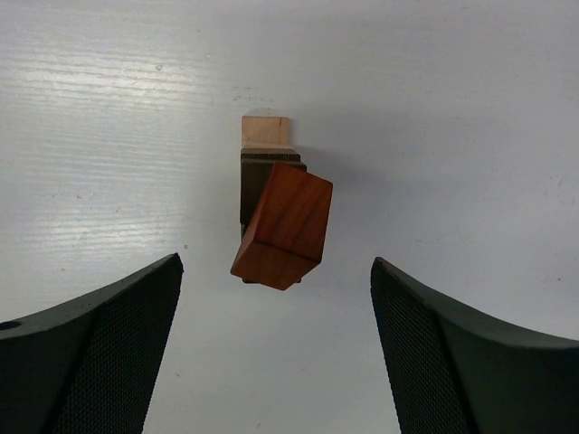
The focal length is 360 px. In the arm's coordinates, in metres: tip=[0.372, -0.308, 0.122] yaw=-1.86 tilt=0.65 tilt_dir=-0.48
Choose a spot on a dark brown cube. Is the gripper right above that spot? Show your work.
Dark brown cube: at (257, 176)
Spot straight below the gripper: (274, 261)
Error right in the picture: about -0.006 m
Error up in the picture: about 0.033 m
Picture right, in the arm's axes = (cos(yaw), sin(yaw)) = (cos(-1.86), sin(-1.86)) = (-0.285, -0.958)
Picture up, in the arm's axes = (-sin(yaw), cos(yaw)) = (0.958, -0.285)
Move = error right * picture right + error up * picture up = -0.006 * (-0.285, -0.958) + 0.033 * (0.958, -0.285) = (0.033, -0.004) m
Target = tip + move = (0.372, -0.308) + (0.033, -0.004) = (0.405, -0.312) m
Distance to move = sqrt(0.033^2 + (-0.004)^2) = 0.033 m
Lined up (within 0.02 m)? 0.033 >= 0.02, so no
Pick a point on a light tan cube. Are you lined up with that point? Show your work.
Light tan cube: at (265, 131)
Spot straight below the gripper: (274, 261)
Error right in the picture: about 0.003 m
Error up in the picture: about 0.053 m
Picture right, in the arm's axes = (cos(yaw), sin(yaw)) = (cos(-1.86), sin(-1.86)) = (-0.285, -0.958)
Picture up, in the arm's axes = (-sin(yaw), cos(yaw)) = (0.958, -0.285)
Move = error right * picture right + error up * picture up = 0.003 * (-0.285, -0.958) + 0.053 * (0.958, -0.285) = (0.050, -0.018) m
Target = tip + move = (0.372, -0.308) + (0.050, -0.018) = (0.422, -0.326) m
Distance to move = sqrt(0.050^2 + (-0.018)^2) = 0.053 m
Lined up (within 0.02 m)? 0.053 >= 0.02, so no
